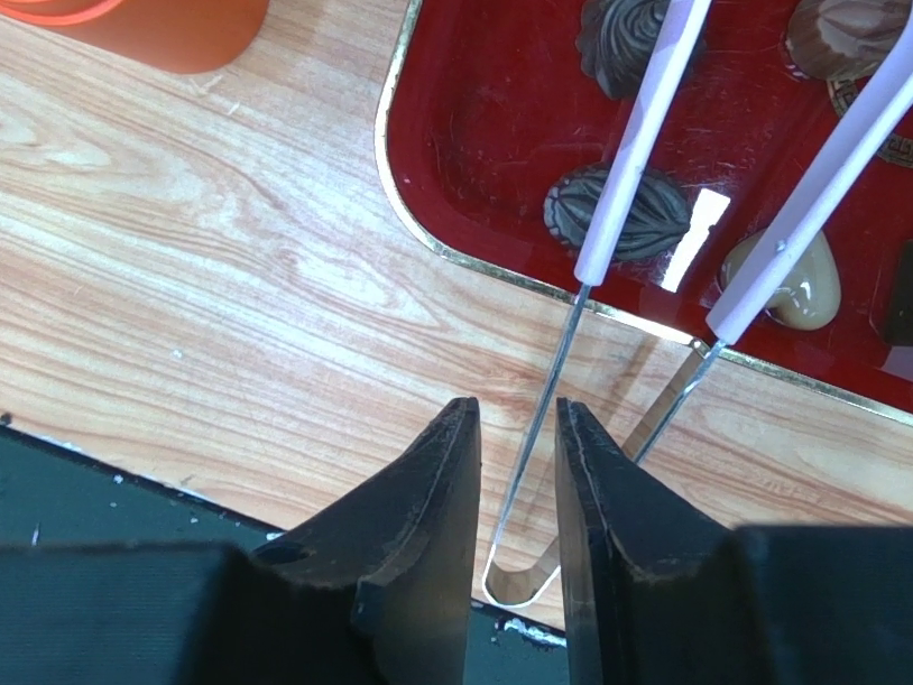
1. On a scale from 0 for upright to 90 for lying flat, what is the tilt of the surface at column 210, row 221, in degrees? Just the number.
90
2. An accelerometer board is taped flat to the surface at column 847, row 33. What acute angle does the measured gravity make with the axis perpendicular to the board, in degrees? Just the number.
12
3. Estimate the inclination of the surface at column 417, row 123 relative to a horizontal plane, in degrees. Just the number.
60
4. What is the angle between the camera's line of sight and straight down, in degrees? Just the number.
13
